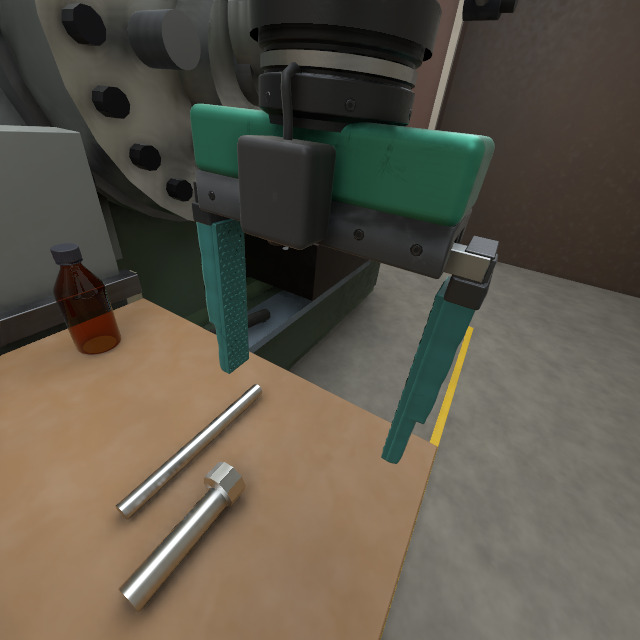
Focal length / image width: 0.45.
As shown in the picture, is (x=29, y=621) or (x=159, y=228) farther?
(x=159, y=228)

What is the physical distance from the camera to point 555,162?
9.872 ft

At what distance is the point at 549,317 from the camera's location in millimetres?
2581

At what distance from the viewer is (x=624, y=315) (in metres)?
2.75

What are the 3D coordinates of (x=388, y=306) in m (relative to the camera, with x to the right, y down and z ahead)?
(0.551, -0.109, 2.470)

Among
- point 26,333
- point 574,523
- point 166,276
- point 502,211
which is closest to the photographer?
point 26,333

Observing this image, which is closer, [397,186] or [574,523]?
[397,186]

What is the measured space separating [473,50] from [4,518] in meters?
4.25

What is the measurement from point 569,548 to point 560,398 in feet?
2.93

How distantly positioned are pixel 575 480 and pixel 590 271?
2.84 meters

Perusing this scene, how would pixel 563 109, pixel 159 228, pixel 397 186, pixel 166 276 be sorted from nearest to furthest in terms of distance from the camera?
pixel 397 186
pixel 159 228
pixel 166 276
pixel 563 109

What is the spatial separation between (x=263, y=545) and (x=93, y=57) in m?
0.70

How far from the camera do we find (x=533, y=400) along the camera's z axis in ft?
5.66

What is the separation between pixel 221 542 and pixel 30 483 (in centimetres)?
19.2

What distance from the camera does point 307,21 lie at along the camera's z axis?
0.09m

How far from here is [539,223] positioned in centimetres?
327.9

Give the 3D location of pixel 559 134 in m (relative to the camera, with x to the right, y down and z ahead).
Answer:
(2.268, -1.757, 2.911)

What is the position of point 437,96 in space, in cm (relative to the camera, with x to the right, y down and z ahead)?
(103.0, -195.9, 269.3)

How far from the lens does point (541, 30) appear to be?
2.69 m

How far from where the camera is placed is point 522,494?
4.129ft

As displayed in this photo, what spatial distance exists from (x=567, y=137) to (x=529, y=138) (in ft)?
1.00

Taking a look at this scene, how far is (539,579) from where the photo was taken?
101.8 cm

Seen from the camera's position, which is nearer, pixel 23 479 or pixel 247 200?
pixel 247 200
